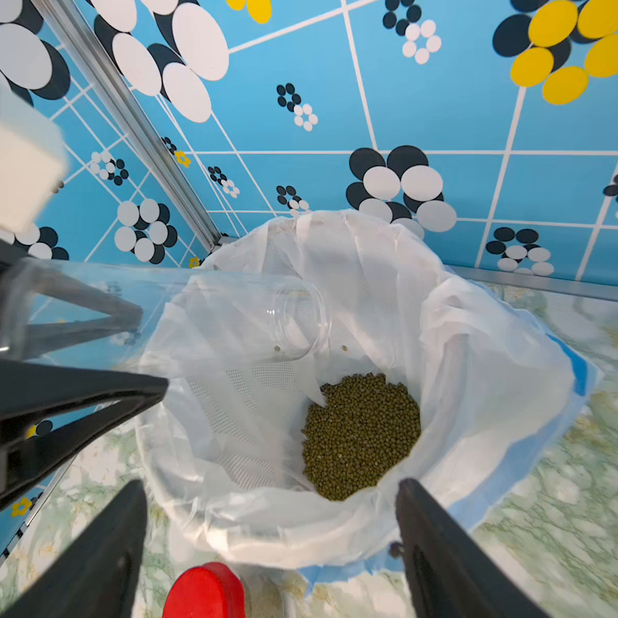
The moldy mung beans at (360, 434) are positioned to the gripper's right.
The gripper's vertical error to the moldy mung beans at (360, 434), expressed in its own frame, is 237 mm down.
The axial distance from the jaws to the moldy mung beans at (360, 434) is 250 mm.
